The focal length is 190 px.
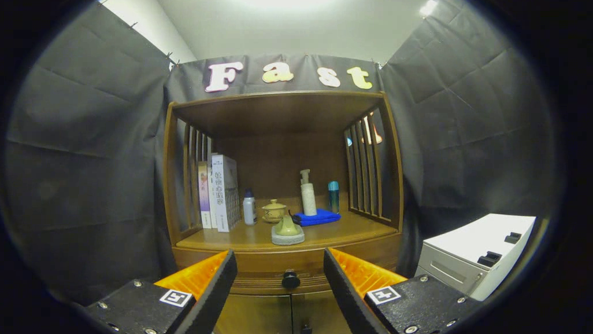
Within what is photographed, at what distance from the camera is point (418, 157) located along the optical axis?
105.4 cm

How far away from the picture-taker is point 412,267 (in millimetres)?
926

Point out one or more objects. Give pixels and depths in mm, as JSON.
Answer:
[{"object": "lidded cup", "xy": [274, 210], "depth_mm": 581}, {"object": "wooden cabinet", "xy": [281, 309], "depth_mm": 323}, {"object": "small white bottle", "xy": [249, 208], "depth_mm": 560}, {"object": "countertop", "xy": [336, 232], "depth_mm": 447}, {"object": "round black knob", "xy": [291, 279], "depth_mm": 300}, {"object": "blue cloth", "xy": [316, 217], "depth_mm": 552}]

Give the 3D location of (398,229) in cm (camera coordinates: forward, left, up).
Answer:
(38.5, -24.9, -16.7)

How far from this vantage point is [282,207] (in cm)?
59.1

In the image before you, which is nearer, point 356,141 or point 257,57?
point 356,141

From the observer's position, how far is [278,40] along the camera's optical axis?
148.3cm

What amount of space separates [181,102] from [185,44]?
1.214m

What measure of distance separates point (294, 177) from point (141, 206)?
0.774 meters

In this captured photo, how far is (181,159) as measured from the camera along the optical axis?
0.462 meters

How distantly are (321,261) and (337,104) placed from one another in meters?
0.442

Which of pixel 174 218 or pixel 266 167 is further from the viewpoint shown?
pixel 266 167

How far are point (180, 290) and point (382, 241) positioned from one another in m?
0.420

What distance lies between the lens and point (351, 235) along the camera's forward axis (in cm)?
40.7

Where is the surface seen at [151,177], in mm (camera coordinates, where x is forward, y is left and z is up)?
(788, 761, -62)

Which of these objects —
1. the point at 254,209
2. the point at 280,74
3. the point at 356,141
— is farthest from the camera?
the point at 280,74

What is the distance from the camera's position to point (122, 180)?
0.608 meters

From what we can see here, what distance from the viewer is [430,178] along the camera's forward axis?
3.126 ft
